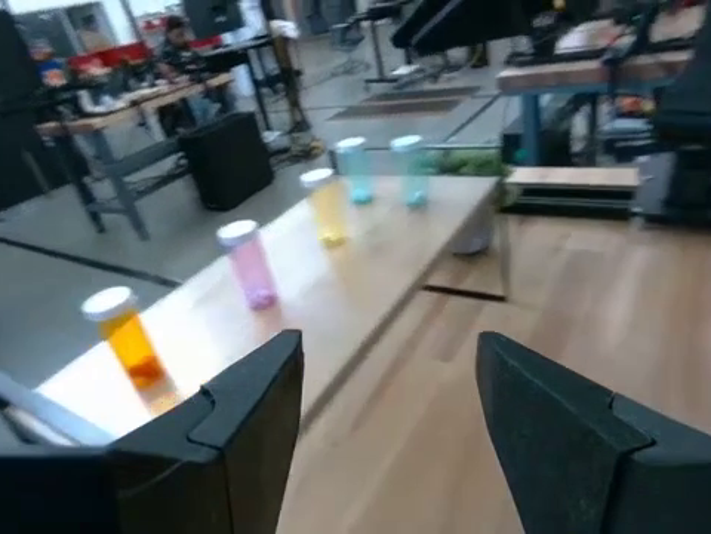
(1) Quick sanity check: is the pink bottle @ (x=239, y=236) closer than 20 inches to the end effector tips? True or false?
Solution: true
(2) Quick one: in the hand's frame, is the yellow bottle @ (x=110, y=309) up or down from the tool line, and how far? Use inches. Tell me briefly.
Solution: The gripper should go 2.2 inches down.
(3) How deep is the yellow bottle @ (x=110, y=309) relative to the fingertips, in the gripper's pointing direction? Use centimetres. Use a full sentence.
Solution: In the gripper's forward direction, the gap from the tips to the yellow bottle @ (x=110, y=309) measures 14.8 centimetres.
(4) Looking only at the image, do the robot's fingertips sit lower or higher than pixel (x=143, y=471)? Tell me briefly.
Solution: The robot's fingertips are higher in the image.
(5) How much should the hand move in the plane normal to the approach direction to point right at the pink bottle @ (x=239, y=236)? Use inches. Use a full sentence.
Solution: The gripper should go 3.5 inches to the left and 1.3 inches down.
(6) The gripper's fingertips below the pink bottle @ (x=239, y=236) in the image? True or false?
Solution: True.
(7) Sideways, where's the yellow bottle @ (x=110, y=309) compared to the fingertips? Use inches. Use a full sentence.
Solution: To be in line with the yellow bottle @ (x=110, y=309), the fingertips should slide 5.9 inches to the left.
